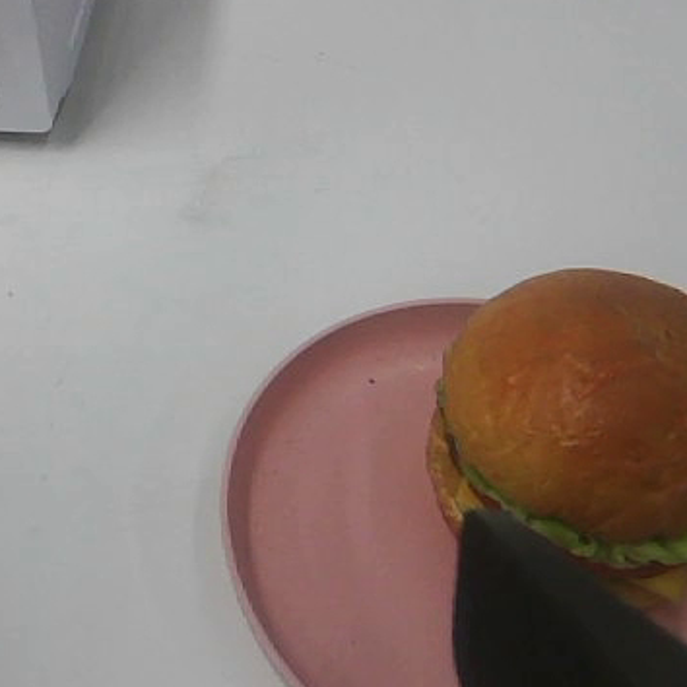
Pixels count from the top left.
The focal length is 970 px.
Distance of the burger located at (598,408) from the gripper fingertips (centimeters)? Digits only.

19.4

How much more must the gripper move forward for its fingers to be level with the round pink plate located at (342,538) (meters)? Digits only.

0.219

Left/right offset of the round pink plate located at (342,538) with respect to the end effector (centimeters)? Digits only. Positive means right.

5.7

